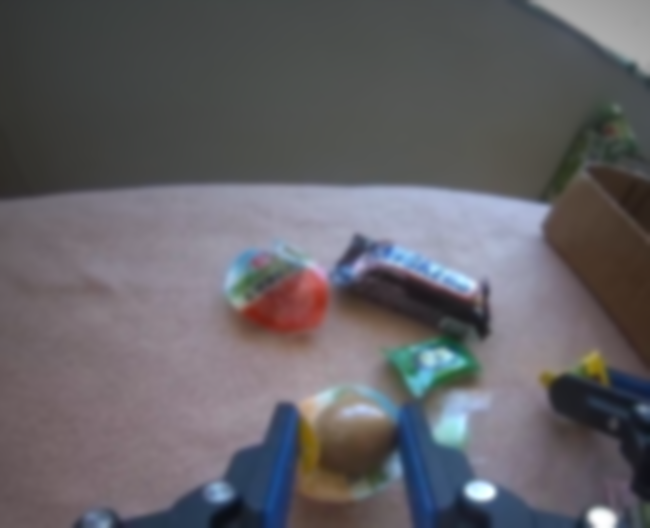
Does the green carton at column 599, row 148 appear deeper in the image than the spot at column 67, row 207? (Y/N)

Y

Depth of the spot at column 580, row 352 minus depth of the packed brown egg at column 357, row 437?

Roughly 9 centimeters

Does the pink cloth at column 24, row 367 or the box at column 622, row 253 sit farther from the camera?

The box

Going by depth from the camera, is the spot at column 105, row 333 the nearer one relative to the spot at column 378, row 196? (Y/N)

Y

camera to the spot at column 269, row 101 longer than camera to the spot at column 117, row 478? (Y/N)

Y

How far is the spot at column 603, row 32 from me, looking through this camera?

Roughly 61 centimeters

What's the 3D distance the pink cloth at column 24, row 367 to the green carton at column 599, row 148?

Roughly 97 centimeters

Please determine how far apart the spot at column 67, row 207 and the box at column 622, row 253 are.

Roughly 33 centimeters

